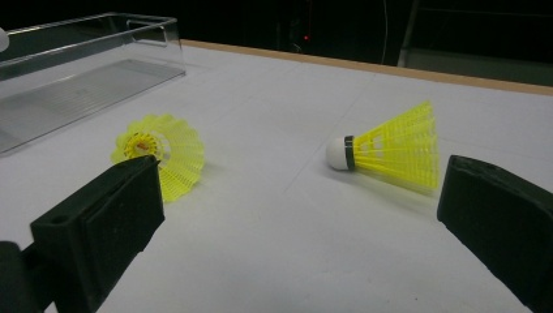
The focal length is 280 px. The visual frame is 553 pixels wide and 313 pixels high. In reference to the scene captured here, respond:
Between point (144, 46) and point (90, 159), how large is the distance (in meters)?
0.176

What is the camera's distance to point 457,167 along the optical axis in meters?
0.082

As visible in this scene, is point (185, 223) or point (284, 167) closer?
point (185, 223)

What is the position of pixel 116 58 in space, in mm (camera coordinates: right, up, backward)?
(-188, 116, -333)

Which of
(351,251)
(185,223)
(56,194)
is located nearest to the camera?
(351,251)

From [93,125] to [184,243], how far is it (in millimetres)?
209

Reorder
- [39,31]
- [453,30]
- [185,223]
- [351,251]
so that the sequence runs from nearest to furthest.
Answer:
[351,251] → [185,223] → [39,31] → [453,30]

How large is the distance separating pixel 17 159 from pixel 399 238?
33.1 centimetres

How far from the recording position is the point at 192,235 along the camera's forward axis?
0.607 feet

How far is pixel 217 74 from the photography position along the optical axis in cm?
42.6

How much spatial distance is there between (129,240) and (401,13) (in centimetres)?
159.8

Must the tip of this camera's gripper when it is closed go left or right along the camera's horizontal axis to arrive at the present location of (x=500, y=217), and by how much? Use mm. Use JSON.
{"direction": "right", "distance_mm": 48}

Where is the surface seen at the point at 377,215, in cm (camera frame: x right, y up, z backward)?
(7.0, -4.1, -19.4)

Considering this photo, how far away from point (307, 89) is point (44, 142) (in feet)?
0.971

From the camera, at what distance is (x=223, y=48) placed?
53.8 cm

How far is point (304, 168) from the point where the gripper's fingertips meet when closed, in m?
0.126

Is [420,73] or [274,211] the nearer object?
[274,211]

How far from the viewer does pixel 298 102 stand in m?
0.341

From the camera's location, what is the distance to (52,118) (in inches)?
11.58

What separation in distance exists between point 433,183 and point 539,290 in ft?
0.455

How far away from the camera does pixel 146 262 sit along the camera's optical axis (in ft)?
0.556

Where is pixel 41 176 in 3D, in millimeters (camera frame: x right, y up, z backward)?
(-200, -17, -239)

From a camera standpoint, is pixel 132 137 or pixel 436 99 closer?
pixel 132 137

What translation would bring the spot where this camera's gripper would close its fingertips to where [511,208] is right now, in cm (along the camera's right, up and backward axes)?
(4.8, -0.6, 4.4)

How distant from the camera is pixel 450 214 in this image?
0.283 ft

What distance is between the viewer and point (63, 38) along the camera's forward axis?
15.87 inches

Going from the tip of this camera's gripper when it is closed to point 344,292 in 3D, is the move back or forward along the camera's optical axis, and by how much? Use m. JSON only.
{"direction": "forward", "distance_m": 0.039}
